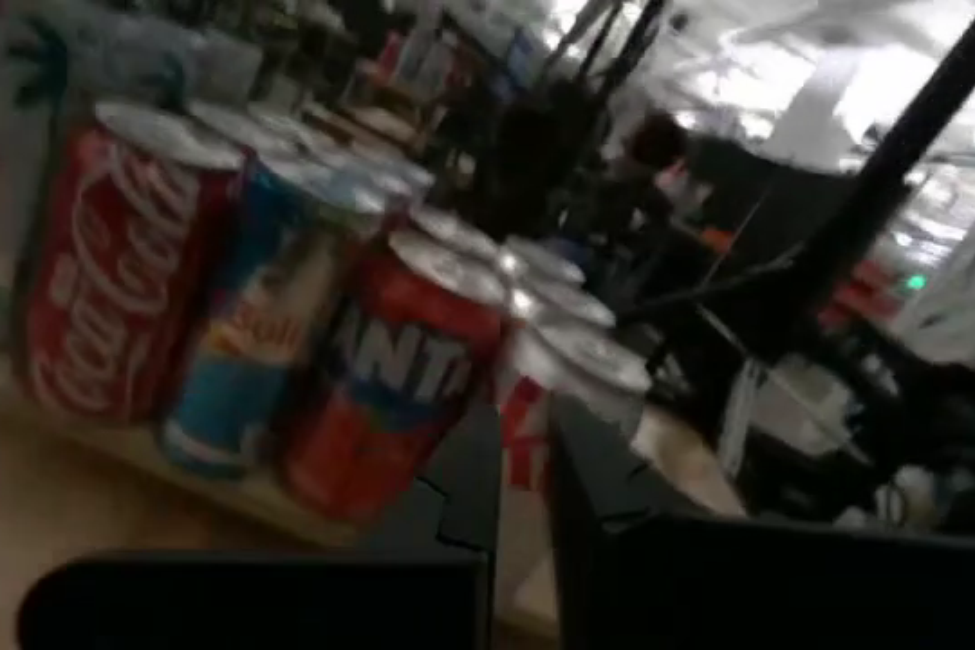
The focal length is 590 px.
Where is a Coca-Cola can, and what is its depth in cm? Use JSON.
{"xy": [147, 179], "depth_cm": 20.7}
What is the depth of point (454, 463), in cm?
7.8
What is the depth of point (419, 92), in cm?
194.6
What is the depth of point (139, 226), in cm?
21.3
